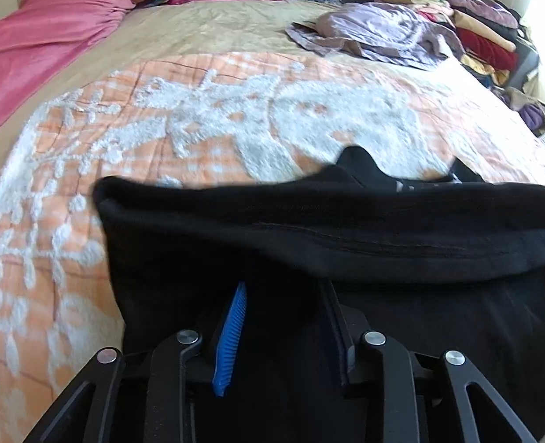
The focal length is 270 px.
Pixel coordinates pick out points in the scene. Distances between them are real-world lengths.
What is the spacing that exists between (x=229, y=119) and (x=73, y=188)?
16.1 cm

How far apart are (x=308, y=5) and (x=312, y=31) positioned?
770 millimetres

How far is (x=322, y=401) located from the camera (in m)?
0.101

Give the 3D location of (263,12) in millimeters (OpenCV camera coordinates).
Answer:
(-38, -745, 758)

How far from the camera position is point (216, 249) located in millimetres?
113

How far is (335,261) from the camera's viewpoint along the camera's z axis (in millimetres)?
120

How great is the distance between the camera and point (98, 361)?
0.059 meters

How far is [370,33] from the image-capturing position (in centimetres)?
48.5

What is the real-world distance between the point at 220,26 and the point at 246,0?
666mm

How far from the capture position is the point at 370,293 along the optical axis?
0.144m

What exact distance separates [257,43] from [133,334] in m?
0.549

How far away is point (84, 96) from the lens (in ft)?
0.791

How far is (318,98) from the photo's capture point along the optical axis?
299mm

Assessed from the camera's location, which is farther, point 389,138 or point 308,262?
point 389,138

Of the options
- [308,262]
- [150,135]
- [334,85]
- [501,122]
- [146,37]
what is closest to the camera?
[308,262]

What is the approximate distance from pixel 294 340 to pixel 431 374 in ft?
0.223

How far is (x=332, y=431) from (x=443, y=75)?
76.5 cm

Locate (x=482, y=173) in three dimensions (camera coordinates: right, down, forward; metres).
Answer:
(0.257, -0.059, 0.256)

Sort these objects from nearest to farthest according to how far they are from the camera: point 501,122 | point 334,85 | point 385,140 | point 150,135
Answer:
point 150,135 → point 385,140 → point 334,85 → point 501,122

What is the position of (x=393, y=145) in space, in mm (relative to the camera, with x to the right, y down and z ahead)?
(125, -79, 255)

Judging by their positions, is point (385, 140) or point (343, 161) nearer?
point (343, 161)

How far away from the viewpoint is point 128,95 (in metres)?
0.273

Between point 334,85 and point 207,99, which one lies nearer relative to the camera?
point 207,99
